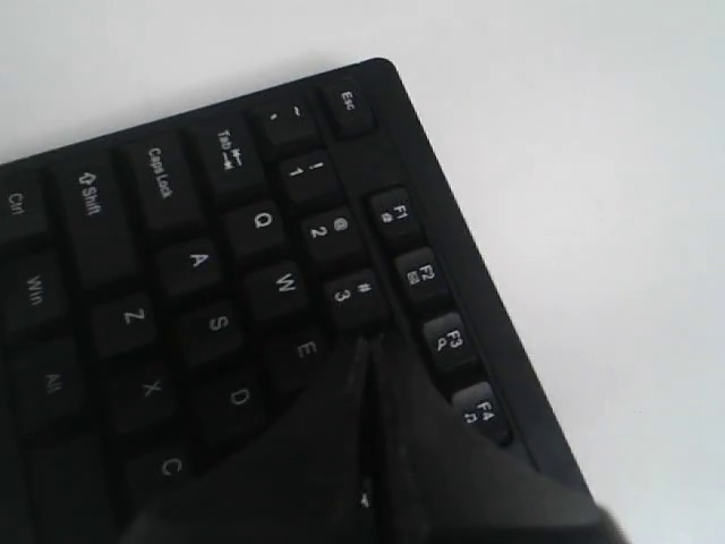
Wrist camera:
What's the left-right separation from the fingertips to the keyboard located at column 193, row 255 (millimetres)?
46 mm to the left
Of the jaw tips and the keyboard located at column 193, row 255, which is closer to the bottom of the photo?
The jaw tips
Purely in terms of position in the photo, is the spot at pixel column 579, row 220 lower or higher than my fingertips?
Higher
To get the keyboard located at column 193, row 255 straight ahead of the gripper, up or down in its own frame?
Up
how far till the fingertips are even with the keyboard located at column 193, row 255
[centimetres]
About 4 cm
